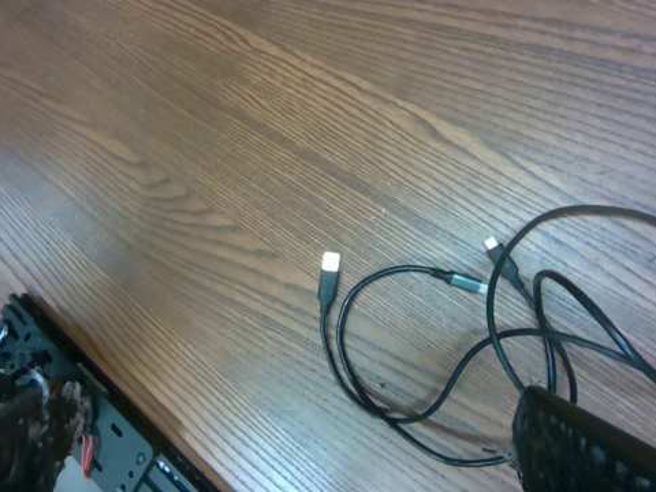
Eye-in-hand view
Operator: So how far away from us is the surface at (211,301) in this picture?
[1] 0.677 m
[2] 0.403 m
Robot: 2
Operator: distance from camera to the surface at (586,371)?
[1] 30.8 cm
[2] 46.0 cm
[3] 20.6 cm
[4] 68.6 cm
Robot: 1
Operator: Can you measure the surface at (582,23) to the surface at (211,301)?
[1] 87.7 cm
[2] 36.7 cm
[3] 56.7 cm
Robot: 2
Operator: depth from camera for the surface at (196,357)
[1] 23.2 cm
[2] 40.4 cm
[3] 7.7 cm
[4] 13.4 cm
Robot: 2
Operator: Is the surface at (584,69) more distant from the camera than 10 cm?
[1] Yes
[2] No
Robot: 1
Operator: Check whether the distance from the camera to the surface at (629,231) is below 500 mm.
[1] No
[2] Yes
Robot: 2
